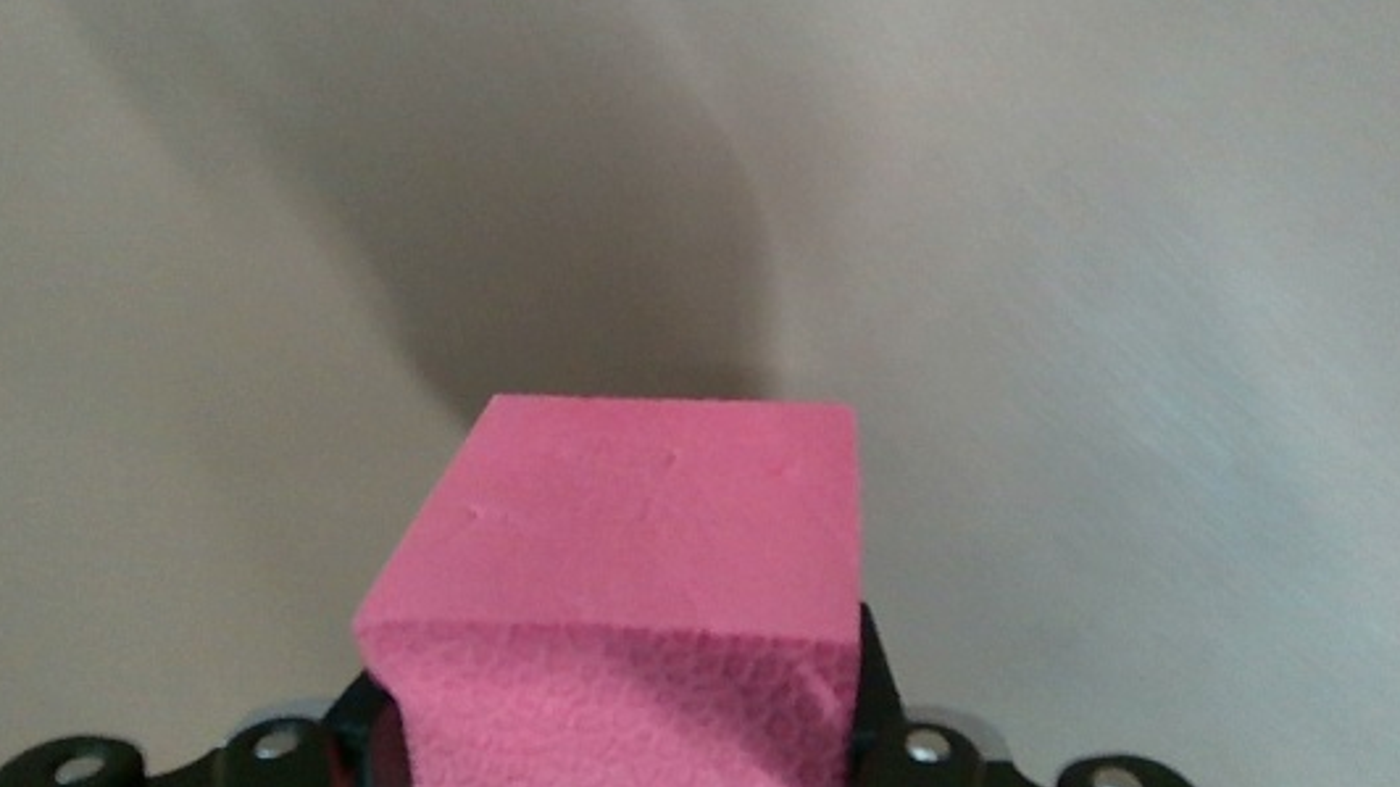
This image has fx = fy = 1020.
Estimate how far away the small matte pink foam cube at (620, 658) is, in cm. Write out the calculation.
Actual size ≈ 5.9 cm
Endpoints: (364, 658), (856, 658)
Apparent size = 856 - 364 = 492 px
Depth = focal length × actual size / apparent size = 1020 × 5.9 / 492 = 12.2 cm
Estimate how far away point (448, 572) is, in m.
0.128
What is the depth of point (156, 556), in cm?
25.4
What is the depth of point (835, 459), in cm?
15.2
